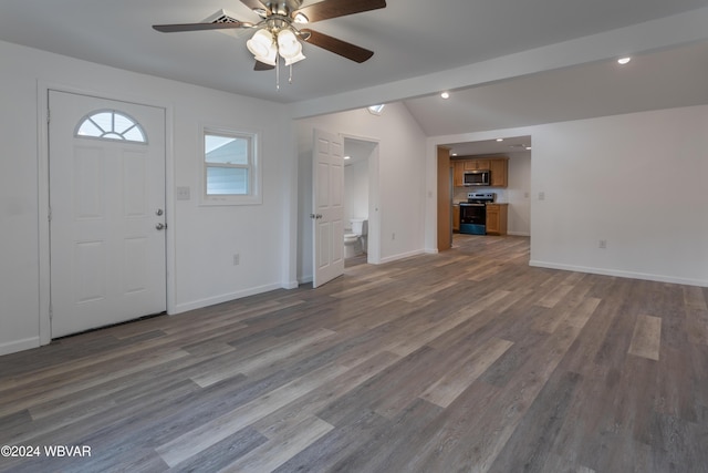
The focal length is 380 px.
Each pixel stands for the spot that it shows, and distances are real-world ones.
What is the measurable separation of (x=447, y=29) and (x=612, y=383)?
99.8 inches

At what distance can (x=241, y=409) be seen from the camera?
2.12 m

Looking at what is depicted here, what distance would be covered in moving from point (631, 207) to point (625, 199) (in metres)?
0.13

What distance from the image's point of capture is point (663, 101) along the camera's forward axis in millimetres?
4836

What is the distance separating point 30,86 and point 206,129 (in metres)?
1.43

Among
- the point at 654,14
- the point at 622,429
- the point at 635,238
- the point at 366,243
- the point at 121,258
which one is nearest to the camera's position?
the point at 622,429

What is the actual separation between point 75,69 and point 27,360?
2297mm

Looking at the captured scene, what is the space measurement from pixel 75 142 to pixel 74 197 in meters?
0.46

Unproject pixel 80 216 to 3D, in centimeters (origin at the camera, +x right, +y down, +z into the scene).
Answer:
(-233, -17, 321)

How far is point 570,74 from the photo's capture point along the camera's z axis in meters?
4.77

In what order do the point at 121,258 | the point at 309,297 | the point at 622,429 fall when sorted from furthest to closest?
the point at 309,297, the point at 121,258, the point at 622,429

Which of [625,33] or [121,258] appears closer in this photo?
[625,33]

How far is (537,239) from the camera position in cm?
617

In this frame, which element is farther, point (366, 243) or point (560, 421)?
point (366, 243)

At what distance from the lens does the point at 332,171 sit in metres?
5.20

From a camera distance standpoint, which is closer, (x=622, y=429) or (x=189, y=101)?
(x=622, y=429)

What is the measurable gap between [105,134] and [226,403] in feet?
8.56

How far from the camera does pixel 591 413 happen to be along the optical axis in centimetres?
208

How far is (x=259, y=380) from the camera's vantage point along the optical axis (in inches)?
96.1

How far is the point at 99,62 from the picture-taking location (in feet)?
10.4

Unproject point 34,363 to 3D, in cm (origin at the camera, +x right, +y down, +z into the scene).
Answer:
(-227, 91, 269)

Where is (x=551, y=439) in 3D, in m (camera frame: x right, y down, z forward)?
(0.98, 1.00, 1.87)

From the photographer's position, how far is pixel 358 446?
5.93 ft
